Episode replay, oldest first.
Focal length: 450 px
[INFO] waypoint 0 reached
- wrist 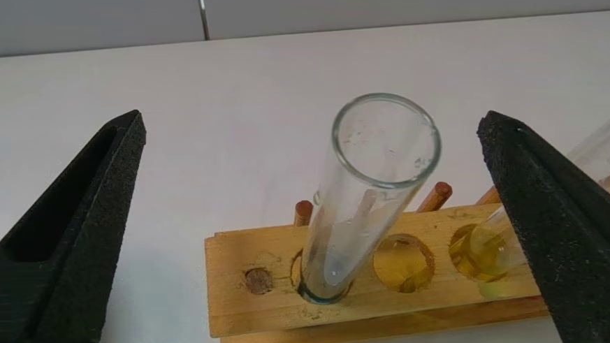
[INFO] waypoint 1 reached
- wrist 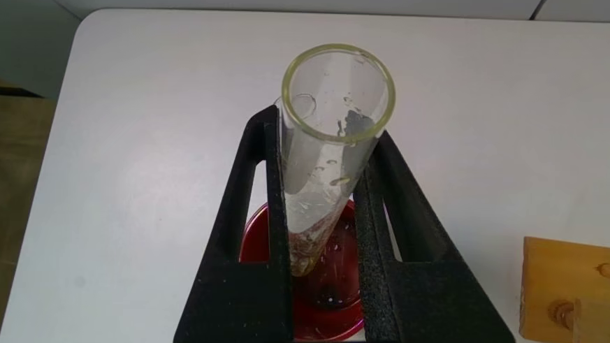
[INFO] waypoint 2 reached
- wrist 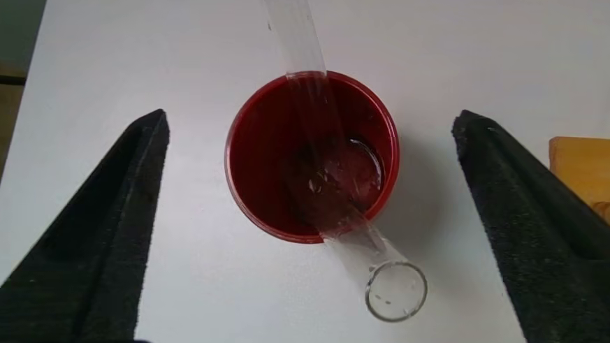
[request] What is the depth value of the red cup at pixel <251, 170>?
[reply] 24.3 centimeters or so.
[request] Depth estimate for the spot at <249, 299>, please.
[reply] Maybe 29.8 centimeters.
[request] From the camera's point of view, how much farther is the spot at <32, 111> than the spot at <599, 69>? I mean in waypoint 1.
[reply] It's 100.8 centimeters farther away.
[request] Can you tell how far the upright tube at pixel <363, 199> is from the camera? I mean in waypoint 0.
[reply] Its depth is about 8.9 centimeters.
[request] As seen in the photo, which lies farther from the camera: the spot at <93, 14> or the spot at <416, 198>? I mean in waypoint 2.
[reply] The spot at <93, 14> is further away.
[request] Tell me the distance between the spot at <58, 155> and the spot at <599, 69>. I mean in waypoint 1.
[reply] ~44.0 centimeters
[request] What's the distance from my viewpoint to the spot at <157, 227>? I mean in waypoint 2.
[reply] It's 31.9 centimeters away.
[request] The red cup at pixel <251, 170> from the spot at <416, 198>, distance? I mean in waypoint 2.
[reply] Straight line: 11.1 centimeters.
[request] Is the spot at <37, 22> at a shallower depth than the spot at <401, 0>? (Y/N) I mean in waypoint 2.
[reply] N
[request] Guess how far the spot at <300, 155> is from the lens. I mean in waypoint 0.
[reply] Maybe 29.4 centimeters.
